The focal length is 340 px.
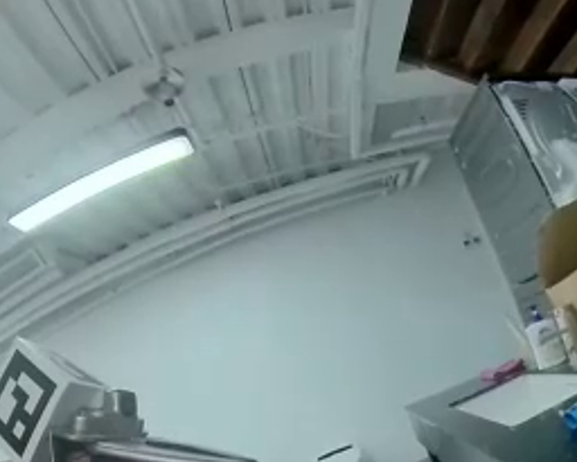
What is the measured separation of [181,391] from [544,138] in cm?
306.2

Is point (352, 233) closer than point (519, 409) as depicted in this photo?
No

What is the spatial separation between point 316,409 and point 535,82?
8.584 feet

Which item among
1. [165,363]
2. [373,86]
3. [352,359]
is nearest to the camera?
[373,86]

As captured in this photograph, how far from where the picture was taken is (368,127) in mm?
2559

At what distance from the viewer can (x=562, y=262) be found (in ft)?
2.68

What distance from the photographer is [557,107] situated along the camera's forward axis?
3.918 ft

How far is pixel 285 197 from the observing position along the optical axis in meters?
2.90

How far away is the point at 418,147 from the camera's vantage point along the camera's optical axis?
2.95 meters

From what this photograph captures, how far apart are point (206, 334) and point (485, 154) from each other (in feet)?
8.32

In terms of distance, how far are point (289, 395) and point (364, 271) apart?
4.074 feet

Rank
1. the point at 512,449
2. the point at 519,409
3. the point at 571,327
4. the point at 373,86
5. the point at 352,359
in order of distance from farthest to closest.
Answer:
the point at 352,359, the point at 373,86, the point at 571,327, the point at 519,409, the point at 512,449

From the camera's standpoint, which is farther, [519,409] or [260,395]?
[260,395]

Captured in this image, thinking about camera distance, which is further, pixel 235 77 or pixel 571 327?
pixel 235 77

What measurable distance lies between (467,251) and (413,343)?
3.417ft

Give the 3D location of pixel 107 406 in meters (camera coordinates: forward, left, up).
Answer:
(0.228, 0.138, -0.113)

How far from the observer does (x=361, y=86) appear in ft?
6.98

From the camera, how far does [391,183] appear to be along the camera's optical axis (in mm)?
3186

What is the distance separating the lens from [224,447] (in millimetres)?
2532

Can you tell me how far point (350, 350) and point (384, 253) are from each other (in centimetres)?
92.5

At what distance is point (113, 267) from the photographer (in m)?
2.95

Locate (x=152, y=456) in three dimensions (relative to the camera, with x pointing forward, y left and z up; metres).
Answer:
(0.183, 0.092, -0.126)

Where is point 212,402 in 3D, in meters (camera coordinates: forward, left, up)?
(2.709, 0.702, -1.358)
